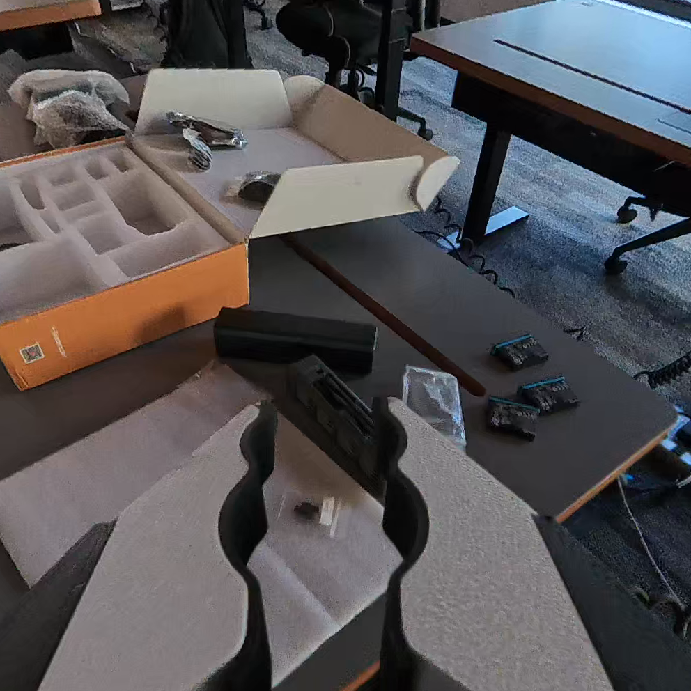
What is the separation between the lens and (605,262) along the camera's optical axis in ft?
7.093

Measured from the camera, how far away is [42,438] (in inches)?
21.50

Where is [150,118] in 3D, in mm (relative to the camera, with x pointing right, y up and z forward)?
(-284, 308, 884)

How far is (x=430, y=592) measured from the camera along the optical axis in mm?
75

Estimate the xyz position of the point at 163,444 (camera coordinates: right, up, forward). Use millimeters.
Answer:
(-184, -105, 547)

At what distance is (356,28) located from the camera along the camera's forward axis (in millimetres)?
2273

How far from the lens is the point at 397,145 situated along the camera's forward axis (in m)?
0.904

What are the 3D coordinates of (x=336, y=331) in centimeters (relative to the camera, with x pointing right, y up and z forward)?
(-1.2, 0.6, 63.2)

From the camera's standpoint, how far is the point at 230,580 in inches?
3.02

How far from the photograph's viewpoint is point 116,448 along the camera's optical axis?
53.9cm

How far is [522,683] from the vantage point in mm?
62

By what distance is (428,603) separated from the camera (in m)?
0.073

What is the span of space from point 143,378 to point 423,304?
36.3cm
